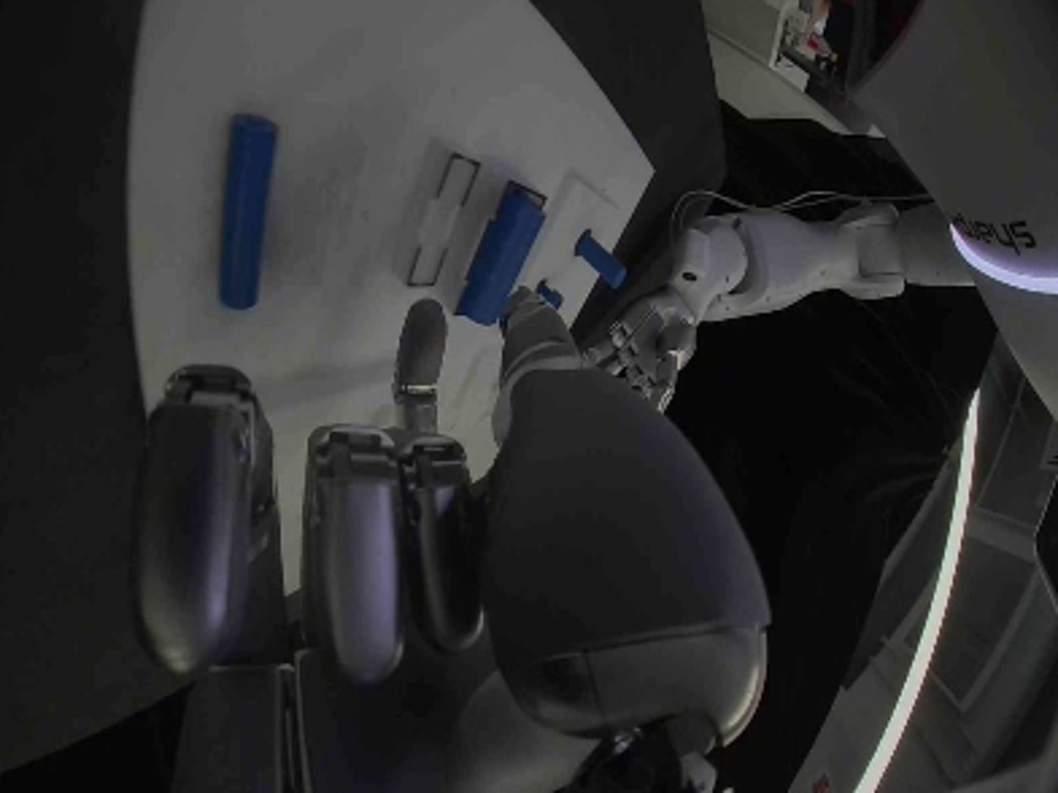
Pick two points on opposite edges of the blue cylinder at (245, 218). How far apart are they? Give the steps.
Physical size ≈ 5.0 cm
Opposite edges: (237, 309), (254, 118)
Apparent size = √((254 − 237)² + (309 − 118)²) = 192 px
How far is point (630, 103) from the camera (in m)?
0.229
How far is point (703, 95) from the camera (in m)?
0.310
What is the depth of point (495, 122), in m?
0.159
